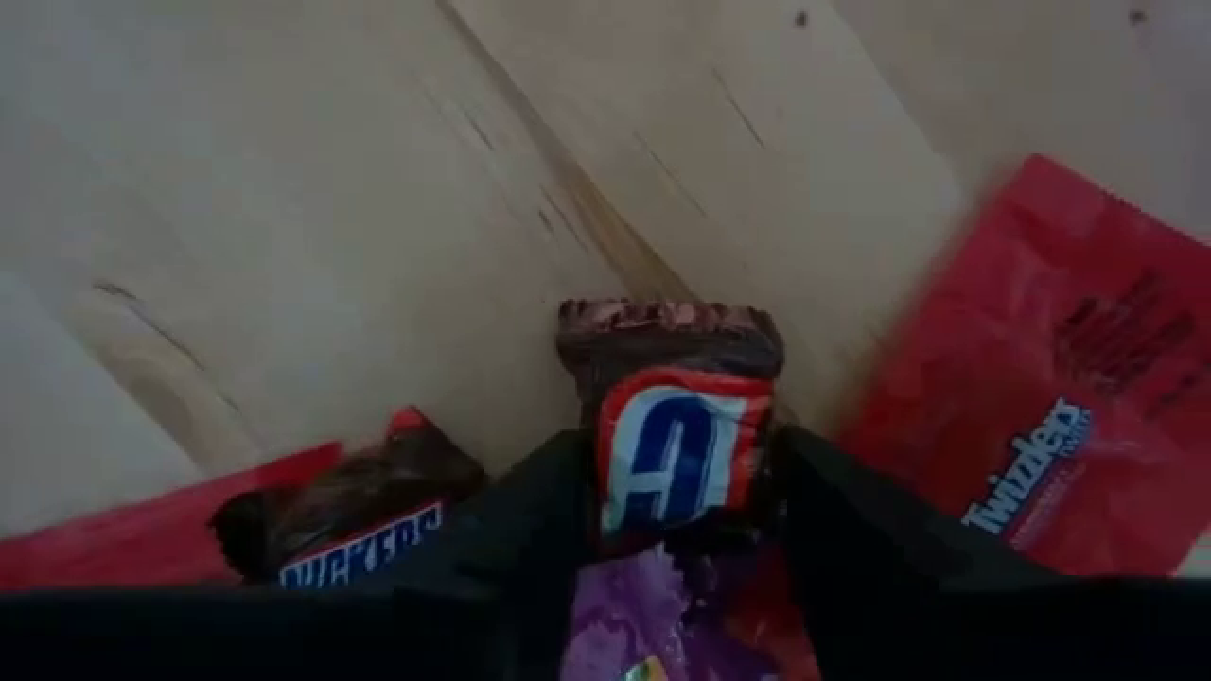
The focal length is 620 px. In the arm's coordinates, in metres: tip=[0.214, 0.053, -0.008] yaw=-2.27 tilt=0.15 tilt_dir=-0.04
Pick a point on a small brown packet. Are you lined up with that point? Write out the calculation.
Small brown packet: at (674, 426)
Spot straight below the gripper: (670, 449)
Error right in the picture ≈ 0.001 m
Error up in the picture ≈ 0.010 m
Picture right, in the arm's axes = (cos(yaw), sin(yaw)) = (cos(-2.27), sin(-2.27)) = (-0.644, -0.765)
Picture up, in the arm's axes = (-sin(yaw), cos(yaw)) = (0.765, -0.644)
Move = error right · picture right + error up · picture up = 0.001 · (-0.644, -0.765) + 0.010 · (0.765, -0.644) = (0.007, -0.007) m
Goal = tip + move = (0.214, 0.053) + (0.007, -0.007) = (0.221, 0.046) m
Distance to move = √(0.007² + (-0.007)²) = 0.010 m
Lined up (within 0.02 m)? 0.010 < 0.02, so yes
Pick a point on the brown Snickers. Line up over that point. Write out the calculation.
Brown Snickers: at (343, 521)
Spot straight below the gripper: (670, 449)
Error right in the picture ≈ -0.056 m
Error up in the picture ≈ -0.010 m
Picture right, in the arm's axes = (cos(yaw), sin(yaw)) = (cos(-2.27), sin(-2.27)) = (-0.644, -0.765)
Picture up, in the arm's axes = (-sin(yaw), cos(yaw)) = (0.765, -0.644)
Move = error right · picture right + error up · picture up = -0.056 · (-0.644, -0.765) + (-0.010) · (0.765, -0.644) = (0.028, 0.049) m
Goal = tip + move = (0.214, 0.053) + (0.028, 0.049) = (0.242, 0.102) m
Distance to move = √(0.028² + 0.049²) = 0.056 m
Lined up before moving (within 0.02 m)? 0.056 ≥ 0.02, so no
